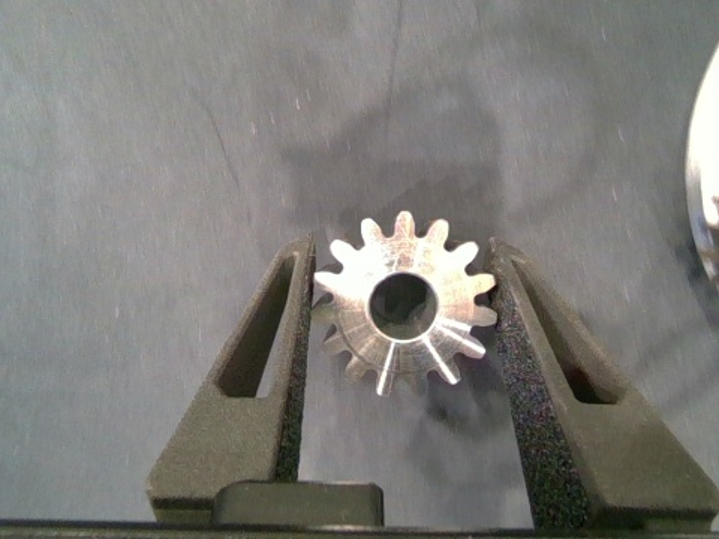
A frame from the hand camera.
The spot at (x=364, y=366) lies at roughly 4.6 inches from the camera.
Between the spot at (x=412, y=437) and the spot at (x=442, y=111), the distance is 4.0 inches.
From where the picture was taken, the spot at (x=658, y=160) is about 5.4 inches away.
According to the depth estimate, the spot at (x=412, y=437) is 6.2 inches from the camera.
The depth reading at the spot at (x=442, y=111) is 5.4 inches.
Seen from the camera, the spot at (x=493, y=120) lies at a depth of 5.4 inches.
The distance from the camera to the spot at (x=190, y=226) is 5.7 inches.
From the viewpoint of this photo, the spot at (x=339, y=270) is 4.9 inches away.
